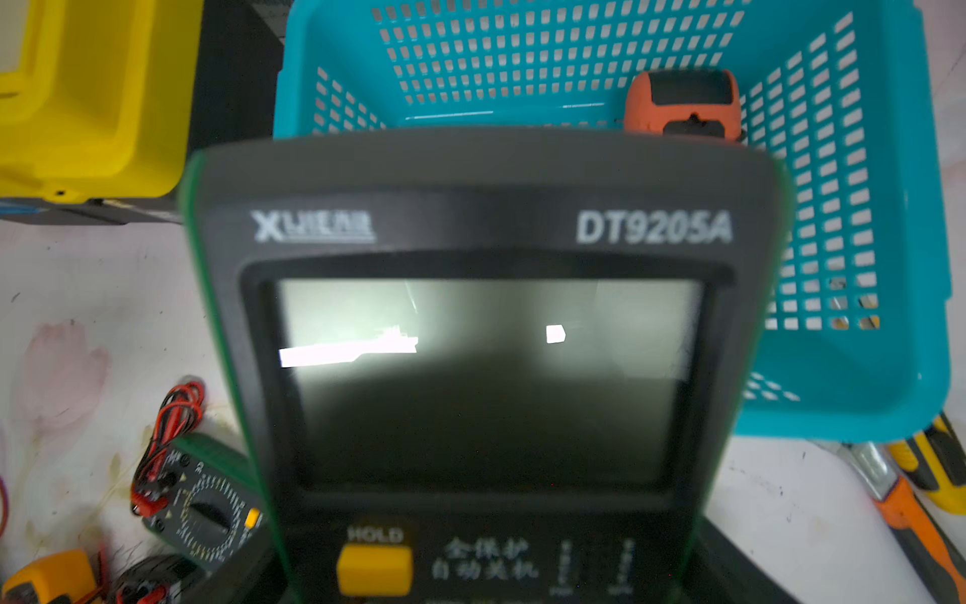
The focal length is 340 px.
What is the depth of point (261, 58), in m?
0.249
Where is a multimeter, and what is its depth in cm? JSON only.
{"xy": [612, 242], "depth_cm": 4.8}
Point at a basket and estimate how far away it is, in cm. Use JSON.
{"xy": [451, 61], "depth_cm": 26.1}
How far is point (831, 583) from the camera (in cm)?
24.1
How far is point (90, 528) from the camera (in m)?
0.337
